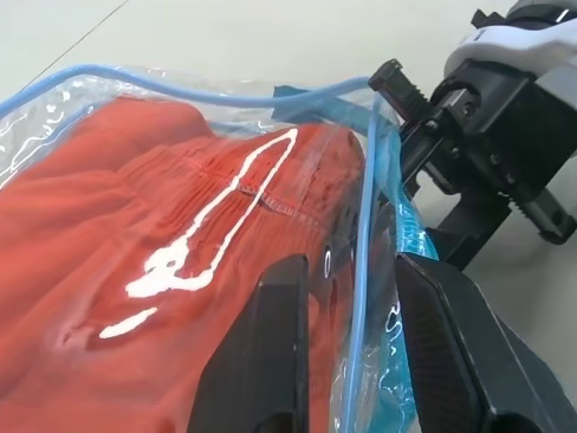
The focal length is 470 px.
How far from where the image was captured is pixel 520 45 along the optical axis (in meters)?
0.162

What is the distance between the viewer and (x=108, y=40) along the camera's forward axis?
38.9cm

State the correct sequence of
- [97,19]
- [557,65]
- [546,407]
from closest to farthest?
[546,407]
[557,65]
[97,19]

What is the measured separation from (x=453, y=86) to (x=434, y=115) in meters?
0.021

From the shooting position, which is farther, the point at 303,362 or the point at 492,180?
the point at 492,180

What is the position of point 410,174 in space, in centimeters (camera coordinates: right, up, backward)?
(4.3, 1.5, -16.3)

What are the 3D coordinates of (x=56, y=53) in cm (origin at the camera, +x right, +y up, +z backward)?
(-18.0, 12.6, -36.9)

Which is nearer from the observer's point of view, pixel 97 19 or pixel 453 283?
pixel 453 283

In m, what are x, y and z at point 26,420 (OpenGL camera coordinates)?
(-0.100, -0.078, -0.176)

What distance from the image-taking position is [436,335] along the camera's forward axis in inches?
2.79

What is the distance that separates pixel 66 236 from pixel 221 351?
14.7cm

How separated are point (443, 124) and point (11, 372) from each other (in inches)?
7.45

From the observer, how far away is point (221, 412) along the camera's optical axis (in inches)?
2.38

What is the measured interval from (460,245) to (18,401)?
0.183 metres

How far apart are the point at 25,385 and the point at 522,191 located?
0.202 metres

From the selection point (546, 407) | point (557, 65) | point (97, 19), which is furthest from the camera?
point (97, 19)

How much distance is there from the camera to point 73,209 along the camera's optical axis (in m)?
0.194

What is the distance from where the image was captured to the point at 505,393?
0.058m

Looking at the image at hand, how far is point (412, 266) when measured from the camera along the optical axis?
0.084 m

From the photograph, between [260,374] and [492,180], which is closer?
[260,374]

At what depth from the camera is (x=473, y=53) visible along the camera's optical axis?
0.181 metres

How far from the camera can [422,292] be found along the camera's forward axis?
78mm
